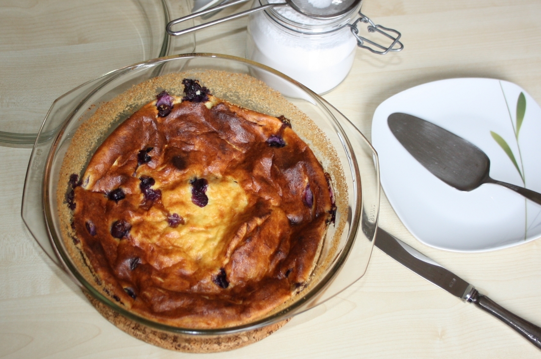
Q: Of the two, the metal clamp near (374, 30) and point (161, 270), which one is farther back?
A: The metal clamp near (374, 30).
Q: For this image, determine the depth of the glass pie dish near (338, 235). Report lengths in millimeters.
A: About 497mm.
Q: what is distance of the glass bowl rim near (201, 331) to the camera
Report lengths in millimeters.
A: About 426mm.
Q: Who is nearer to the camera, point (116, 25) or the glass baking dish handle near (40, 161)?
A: The glass baking dish handle near (40, 161).
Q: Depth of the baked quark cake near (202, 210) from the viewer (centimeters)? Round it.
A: About 50cm.
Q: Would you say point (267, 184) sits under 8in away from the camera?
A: No.
